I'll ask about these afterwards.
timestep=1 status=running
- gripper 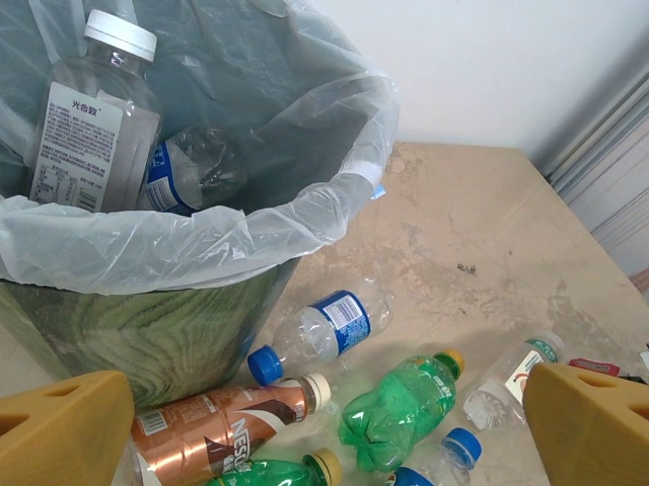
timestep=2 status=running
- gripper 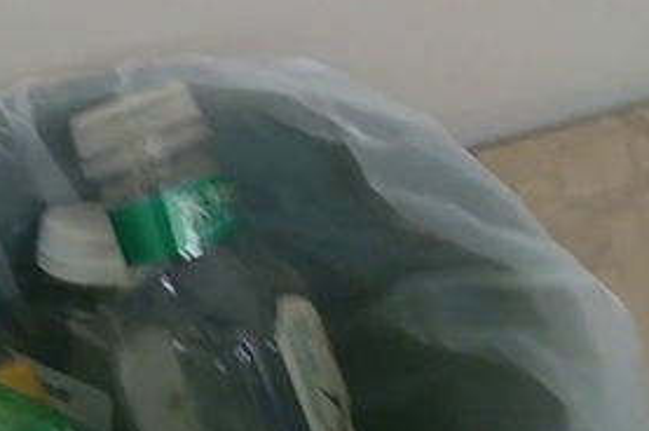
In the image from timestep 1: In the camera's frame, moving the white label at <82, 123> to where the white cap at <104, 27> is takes 2.1 cm to the right, 5.5 cm up and 1.2 cm back.
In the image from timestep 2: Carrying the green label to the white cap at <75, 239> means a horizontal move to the left in the frame.
